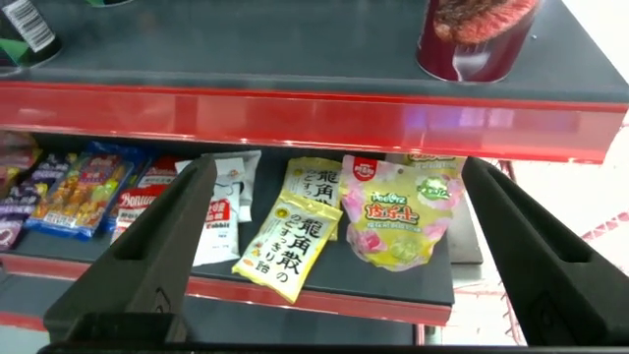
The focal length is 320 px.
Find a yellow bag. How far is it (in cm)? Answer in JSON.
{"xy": [280, 255], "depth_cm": 56.8}
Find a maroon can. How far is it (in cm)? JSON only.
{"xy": [475, 34], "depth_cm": 18.9}
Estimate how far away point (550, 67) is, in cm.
21.8
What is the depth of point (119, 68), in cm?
25.6
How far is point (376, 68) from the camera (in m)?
0.232
